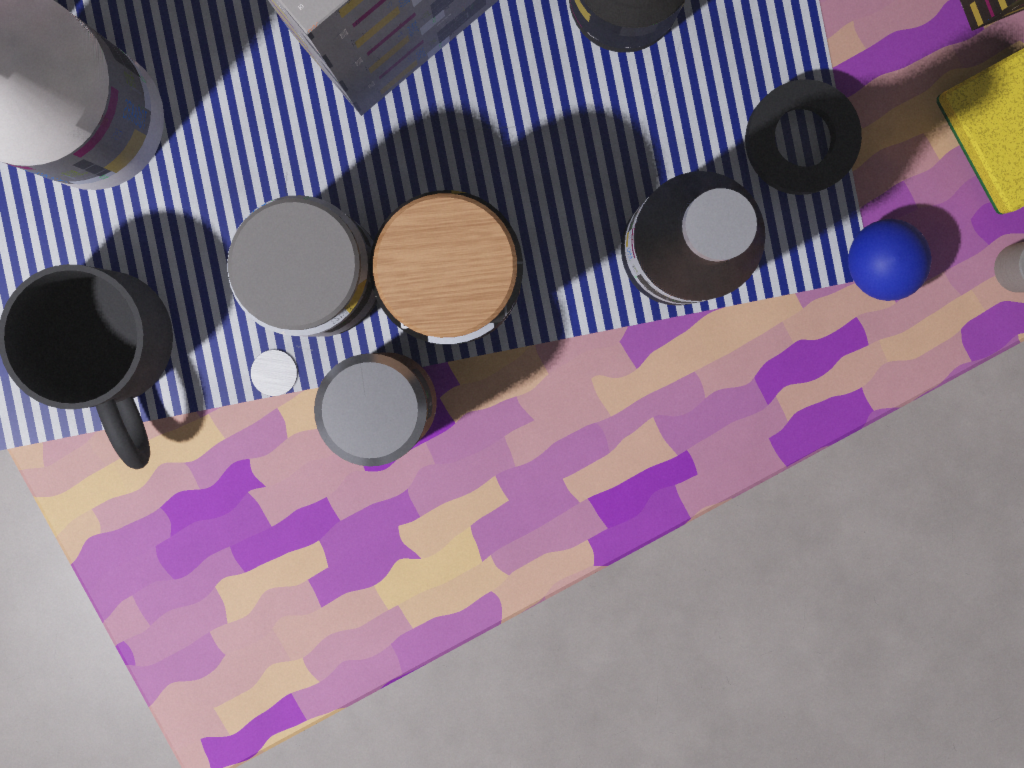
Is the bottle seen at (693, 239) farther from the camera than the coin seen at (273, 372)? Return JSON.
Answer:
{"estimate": false}
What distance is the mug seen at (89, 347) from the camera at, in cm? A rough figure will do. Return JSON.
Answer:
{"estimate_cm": 110}
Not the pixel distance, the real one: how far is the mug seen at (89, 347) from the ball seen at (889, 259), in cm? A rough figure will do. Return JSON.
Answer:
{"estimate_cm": 42}
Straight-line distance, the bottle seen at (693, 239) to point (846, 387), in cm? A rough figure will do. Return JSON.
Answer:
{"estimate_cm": 26}
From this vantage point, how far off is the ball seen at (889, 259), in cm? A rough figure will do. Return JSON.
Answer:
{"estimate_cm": 106}
